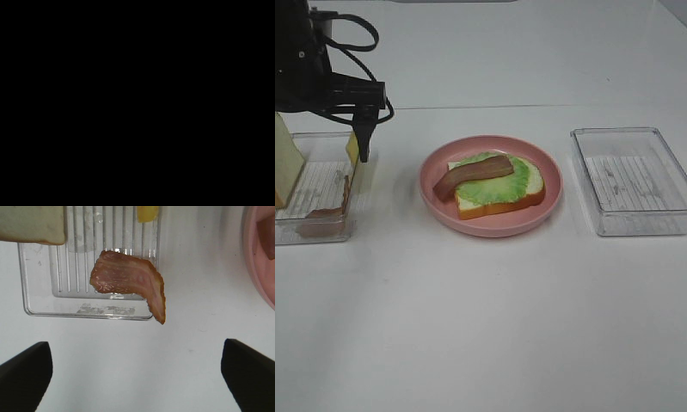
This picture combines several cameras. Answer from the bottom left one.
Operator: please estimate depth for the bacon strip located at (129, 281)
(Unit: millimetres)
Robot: Looks like 245mm.
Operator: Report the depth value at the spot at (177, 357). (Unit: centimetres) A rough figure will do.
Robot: About 27cm.
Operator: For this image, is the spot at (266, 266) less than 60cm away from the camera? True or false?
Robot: true
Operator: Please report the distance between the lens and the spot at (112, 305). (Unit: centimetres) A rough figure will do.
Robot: That's 26cm.
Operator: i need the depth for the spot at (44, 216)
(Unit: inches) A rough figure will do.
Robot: Maybe 8in.
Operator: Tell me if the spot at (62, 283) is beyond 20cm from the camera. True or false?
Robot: true
